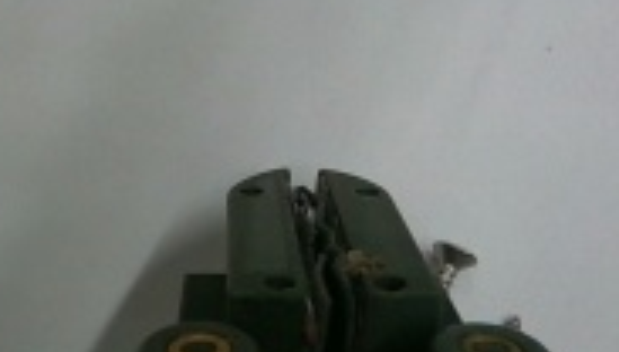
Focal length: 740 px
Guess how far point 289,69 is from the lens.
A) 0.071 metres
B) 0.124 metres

B) 0.124 metres

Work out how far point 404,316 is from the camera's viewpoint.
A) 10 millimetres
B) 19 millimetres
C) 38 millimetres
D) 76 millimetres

D) 76 millimetres

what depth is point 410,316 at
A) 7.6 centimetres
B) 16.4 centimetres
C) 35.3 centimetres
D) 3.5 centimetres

A) 7.6 centimetres

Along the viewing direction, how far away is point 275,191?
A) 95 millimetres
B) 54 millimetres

A) 95 millimetres

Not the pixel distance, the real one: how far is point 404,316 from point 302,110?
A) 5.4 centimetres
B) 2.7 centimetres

A) 5.4 centimetres

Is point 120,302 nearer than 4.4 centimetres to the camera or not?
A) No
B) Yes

A) No

